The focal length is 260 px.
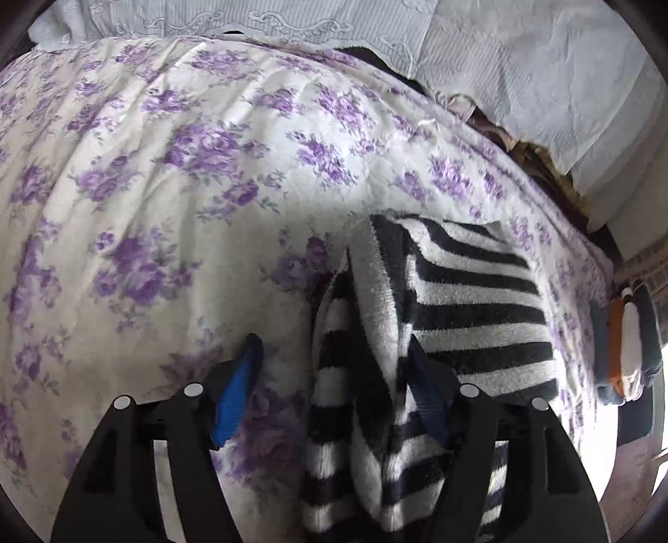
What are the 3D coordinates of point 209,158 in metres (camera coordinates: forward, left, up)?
(0.146, 0.081, 0.075)

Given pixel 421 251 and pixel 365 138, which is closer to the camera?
pixel 421 251

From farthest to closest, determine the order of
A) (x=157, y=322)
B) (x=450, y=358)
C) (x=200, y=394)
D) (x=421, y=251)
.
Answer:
(x=421, y=251), (x=450, y=358), (x=157, y=322), (x=200, y=394)

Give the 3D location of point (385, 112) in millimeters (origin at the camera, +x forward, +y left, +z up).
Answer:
(274, -64, 196)

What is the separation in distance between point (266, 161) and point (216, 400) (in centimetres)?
14.7

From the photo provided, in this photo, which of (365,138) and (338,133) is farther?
(365,138)

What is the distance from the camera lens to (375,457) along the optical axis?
0.247 ft

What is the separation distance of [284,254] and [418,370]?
0.087 metres

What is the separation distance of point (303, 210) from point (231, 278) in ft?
0.216

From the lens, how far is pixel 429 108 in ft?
1.031

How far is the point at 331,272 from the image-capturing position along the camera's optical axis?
0.148m

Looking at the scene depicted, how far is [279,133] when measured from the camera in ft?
0.587

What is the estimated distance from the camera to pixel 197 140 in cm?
14.9

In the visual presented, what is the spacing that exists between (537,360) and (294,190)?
7.48 inches

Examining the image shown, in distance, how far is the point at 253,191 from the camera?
5.71 inches

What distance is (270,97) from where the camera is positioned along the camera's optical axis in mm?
195

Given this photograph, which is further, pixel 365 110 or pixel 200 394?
pixel 365 110

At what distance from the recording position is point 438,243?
15.5 centimetres

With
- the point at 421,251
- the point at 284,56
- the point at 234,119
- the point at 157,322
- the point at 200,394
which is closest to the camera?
the point at 200,394

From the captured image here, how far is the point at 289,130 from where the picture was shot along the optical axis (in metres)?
0.186

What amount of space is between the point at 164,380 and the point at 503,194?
17.27 inches

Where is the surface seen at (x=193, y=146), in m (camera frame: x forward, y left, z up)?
(0.146, 0.097, 0.087)

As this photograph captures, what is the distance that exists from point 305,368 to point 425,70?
0.513 m
